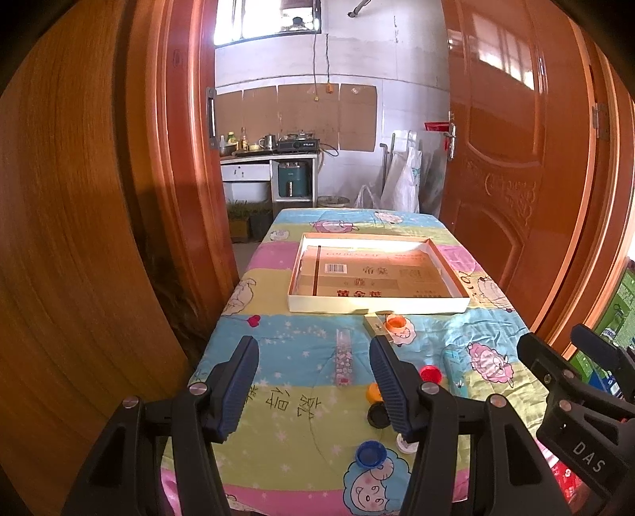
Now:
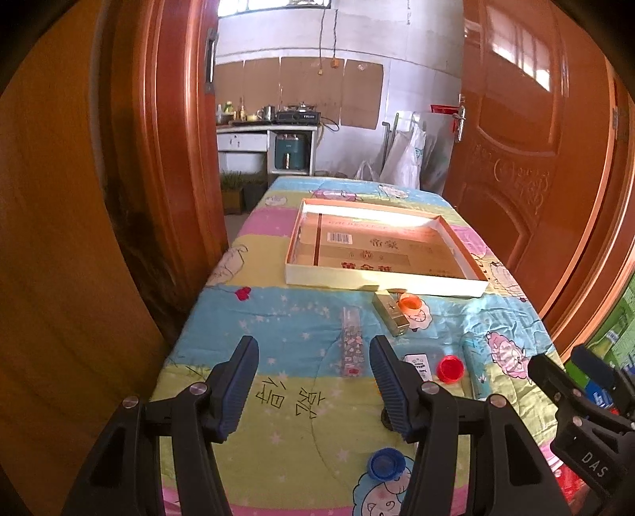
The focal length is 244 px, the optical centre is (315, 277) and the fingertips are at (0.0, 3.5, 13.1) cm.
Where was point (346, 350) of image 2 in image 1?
[337, 363]
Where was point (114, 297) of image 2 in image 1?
[149, 326]
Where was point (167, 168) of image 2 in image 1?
[184, 220]
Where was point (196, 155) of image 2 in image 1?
[207, 204]
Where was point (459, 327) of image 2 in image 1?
[441, 340]
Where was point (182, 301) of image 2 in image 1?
[202, 329]
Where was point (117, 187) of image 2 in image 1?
[144, 238]
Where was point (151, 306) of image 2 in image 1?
[178, 333]
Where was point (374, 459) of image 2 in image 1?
[361, 450]
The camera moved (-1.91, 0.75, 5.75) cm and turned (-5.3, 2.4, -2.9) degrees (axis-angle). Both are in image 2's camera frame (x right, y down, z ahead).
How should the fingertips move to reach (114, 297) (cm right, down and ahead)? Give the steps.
Match in image 1: (149, 326)
Lens distortion: too large to triangulate
Estimated depth ≈ 15.5 cm
Right of the camera ≈ -17.2 cm
Down from the camera ≈ 1.7 cm
Offset = (right, down, depth) − fingertips = (-17.2, 1.7, 15.5) − (0.0, 3.5, 13.1) = (-17.2, -1.8, 2.4) cm
Would closing now pinch that exact spot? no
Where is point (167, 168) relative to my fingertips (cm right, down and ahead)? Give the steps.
Match in image 1: (184, 220)
Lens distortion: too large to triangulate
Estimated depth ≈ 20.5 cm
Right of the camera ≈ -15.7 cm
Down from the camera ≈ -11.5 cm
Offset = (right, down, depth) − fingertips = (-15.7, -11.5, 20.5) − (0.0, 3.5, 13.1) = (-15.7, -15.0, 7.4) cm
Would closing now pinch that exact spot? no
